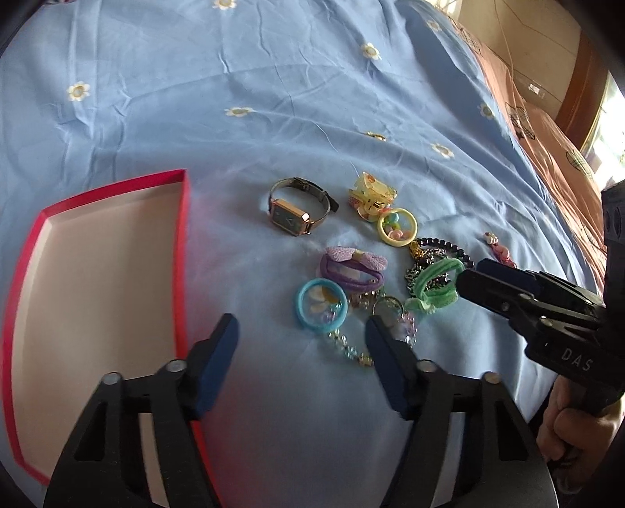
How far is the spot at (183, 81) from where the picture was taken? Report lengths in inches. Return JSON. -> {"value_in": 12.0}
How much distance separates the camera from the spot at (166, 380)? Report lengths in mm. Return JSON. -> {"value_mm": 64}
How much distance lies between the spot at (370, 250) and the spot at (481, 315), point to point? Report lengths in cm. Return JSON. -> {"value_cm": 11.8}
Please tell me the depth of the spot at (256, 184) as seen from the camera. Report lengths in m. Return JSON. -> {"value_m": 0.231}
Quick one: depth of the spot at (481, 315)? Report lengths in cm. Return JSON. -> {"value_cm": 16.1}
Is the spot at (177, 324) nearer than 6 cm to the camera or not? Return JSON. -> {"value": false}
